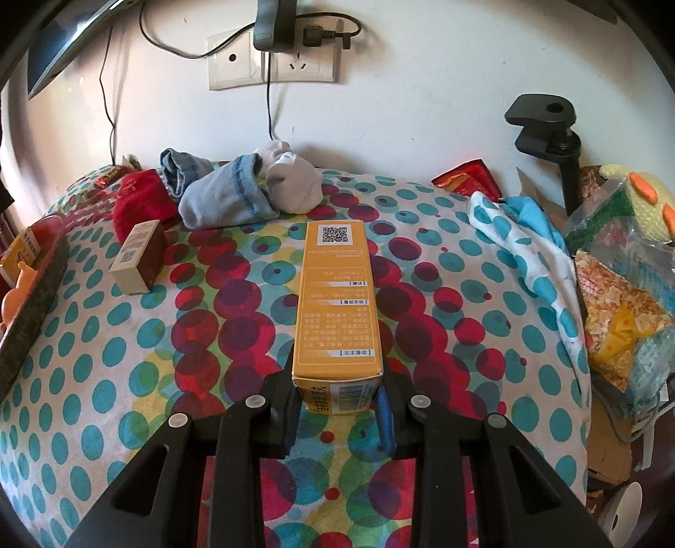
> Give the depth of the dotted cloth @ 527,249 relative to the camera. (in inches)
6.9 in
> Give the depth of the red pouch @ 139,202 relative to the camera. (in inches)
7.8 in
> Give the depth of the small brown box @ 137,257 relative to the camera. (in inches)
5.8 in
